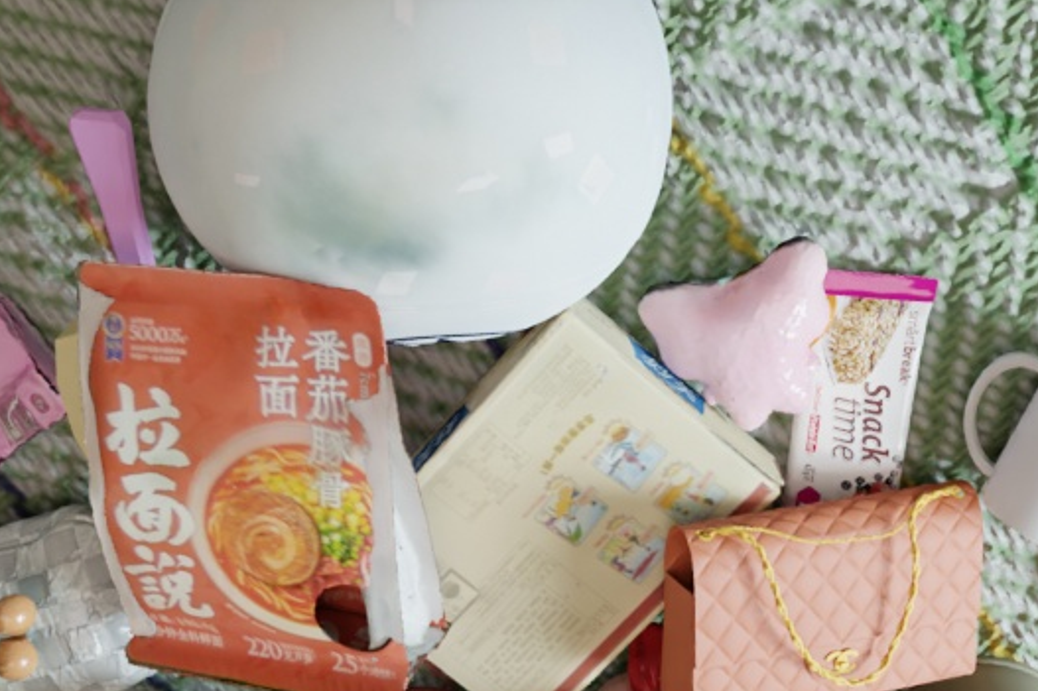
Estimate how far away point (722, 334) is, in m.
0.919
